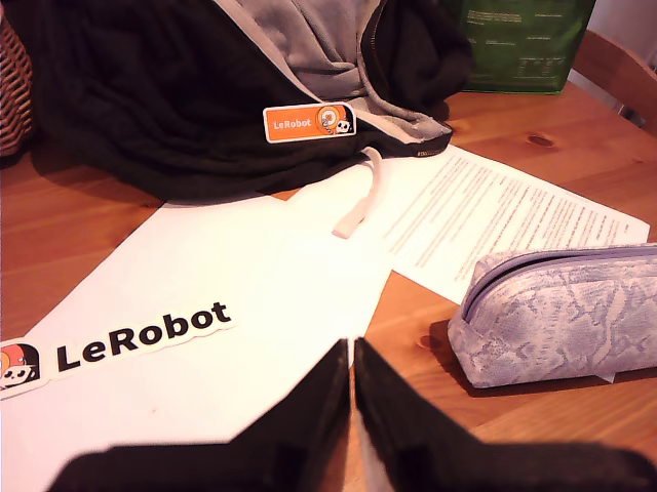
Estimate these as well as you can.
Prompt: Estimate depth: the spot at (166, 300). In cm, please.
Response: 32.6 centimeters from the camera.

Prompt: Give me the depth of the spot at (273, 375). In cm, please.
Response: Roughly 29.4 centimeters from the viewpoint.

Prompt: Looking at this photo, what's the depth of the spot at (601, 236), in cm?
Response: The spot at (601, 236) sits about 40.1 centimeters away.

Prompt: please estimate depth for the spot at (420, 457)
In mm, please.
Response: Its depth is about 61 millimeters.

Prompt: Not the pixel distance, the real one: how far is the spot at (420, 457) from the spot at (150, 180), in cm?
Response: Roughly 39.4 centimeters.

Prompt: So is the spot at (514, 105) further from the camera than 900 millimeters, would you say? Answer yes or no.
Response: No.

